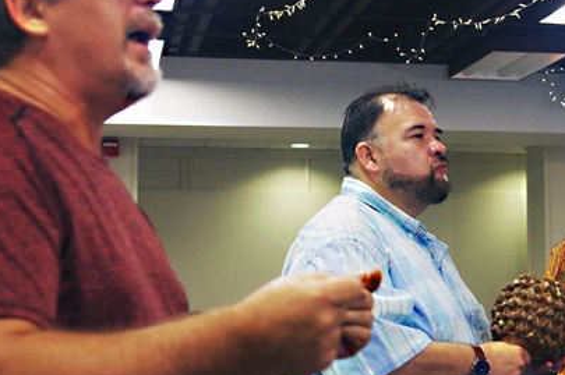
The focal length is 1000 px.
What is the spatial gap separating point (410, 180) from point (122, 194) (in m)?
1.36

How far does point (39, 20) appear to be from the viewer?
38.3 inches

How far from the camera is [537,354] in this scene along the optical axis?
2077 millimetres

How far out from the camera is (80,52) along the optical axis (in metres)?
0.98

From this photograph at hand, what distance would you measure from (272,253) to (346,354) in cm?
936

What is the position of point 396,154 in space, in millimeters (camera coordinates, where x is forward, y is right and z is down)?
(2322, 267, -78)

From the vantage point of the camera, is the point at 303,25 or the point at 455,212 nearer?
the point at 303,25

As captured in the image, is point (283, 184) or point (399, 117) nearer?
point (399, 117)

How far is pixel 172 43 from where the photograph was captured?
666cm

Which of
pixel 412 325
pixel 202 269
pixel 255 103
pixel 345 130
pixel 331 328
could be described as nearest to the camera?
pixel 331 328

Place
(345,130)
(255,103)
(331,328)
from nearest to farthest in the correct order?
1. (331,328)
2. (345,130)
3. (255,103)

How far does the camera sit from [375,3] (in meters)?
5.81

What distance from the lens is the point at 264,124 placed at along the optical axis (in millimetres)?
7053

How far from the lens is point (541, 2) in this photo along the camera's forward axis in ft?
18.0

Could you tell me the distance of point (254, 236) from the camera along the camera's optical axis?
10.3m

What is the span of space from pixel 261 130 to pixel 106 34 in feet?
20.6

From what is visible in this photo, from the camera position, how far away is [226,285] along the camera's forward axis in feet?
33.5

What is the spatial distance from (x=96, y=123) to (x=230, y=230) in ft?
30.3

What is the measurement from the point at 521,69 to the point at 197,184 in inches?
174

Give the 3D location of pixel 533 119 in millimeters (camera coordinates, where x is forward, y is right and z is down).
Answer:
(7430, 1880, -512)

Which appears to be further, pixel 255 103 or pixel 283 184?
pixel 283 184

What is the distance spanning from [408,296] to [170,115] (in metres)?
5.11

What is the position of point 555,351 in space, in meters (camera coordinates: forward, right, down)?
(2.07, 0.57, 0.34)
